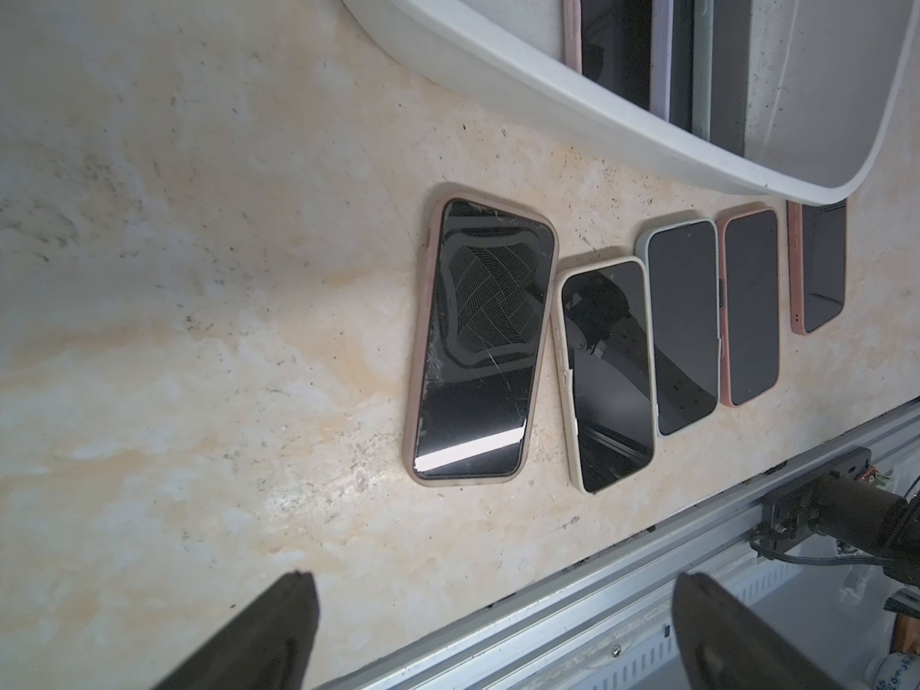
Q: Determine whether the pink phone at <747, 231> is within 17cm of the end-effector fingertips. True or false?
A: false
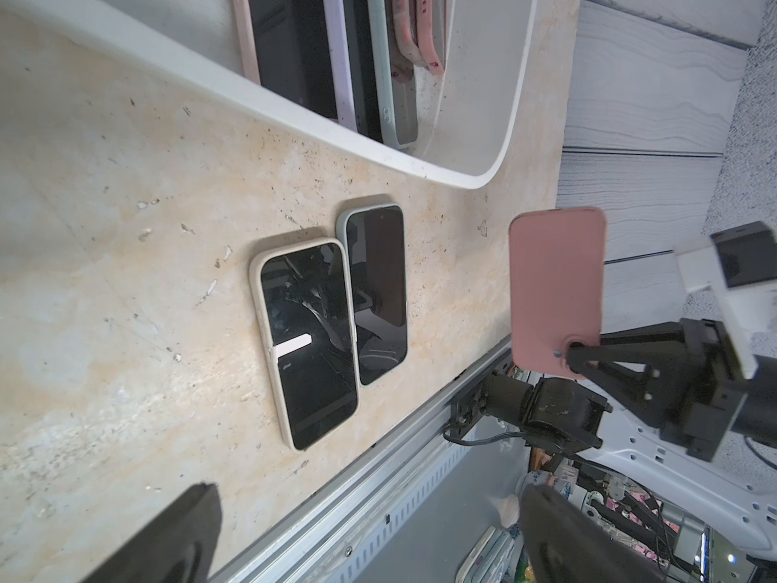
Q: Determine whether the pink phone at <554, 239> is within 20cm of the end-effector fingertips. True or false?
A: false
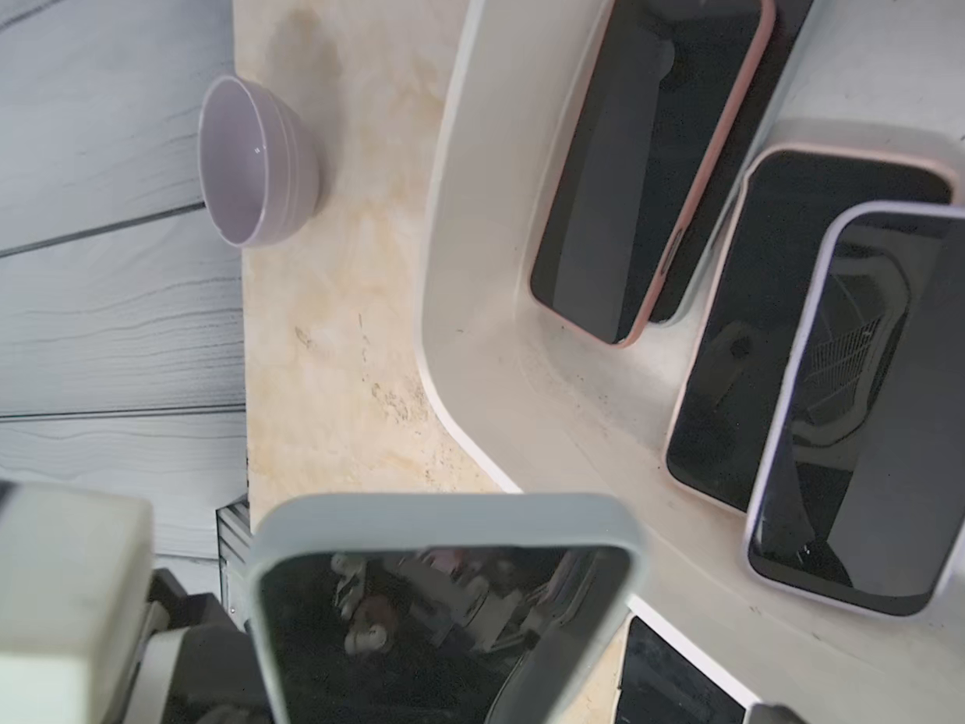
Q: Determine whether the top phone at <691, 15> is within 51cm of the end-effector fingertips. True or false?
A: true
